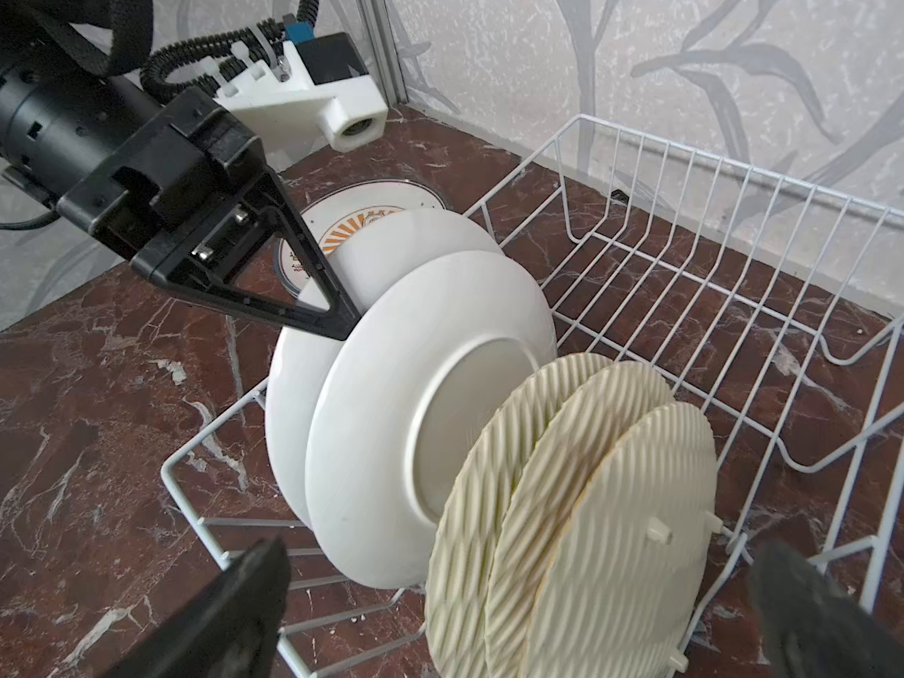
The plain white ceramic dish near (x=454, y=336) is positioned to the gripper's left.
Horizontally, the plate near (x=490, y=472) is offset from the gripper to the left.
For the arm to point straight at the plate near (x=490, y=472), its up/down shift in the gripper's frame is 70 millimeters down.
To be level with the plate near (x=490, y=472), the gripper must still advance 89 millimeters.
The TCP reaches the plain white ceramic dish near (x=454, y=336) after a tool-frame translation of 35 millimeters to the left, 47 millimeters down and 156 millimeters forward.
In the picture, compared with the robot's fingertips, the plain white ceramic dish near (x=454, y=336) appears higher.
